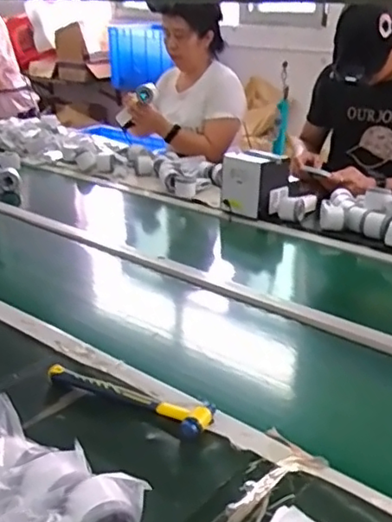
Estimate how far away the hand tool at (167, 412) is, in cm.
78.5
